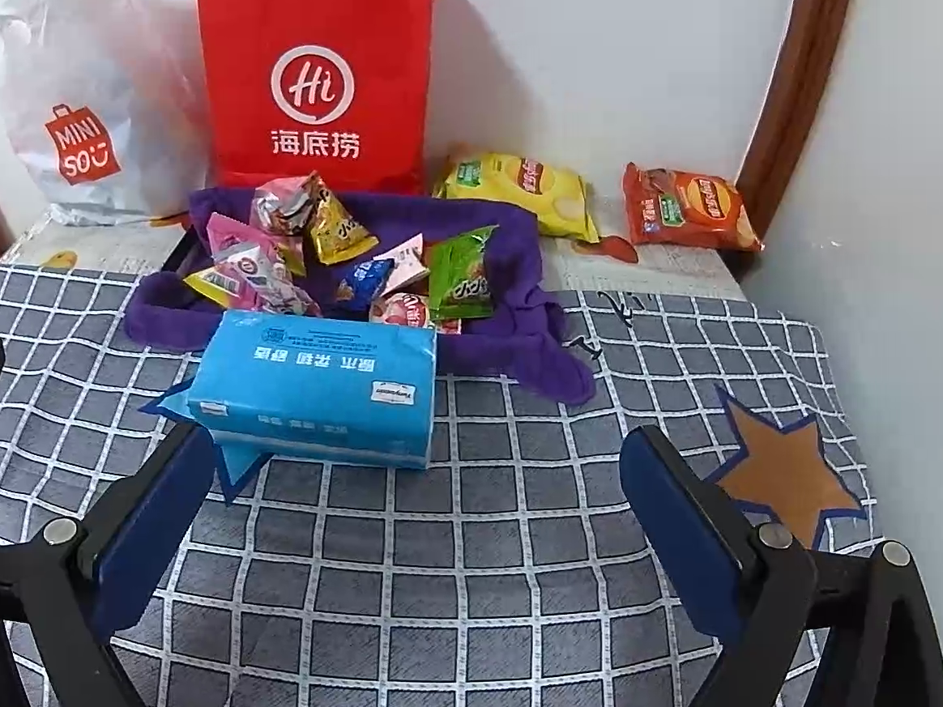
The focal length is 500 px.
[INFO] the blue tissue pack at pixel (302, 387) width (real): 0.094 m
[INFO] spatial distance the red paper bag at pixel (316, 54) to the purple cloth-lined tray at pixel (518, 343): 0.317 m
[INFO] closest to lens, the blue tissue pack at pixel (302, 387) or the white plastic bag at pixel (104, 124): The blue tissue pack
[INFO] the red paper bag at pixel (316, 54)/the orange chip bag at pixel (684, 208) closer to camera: The red paper bag
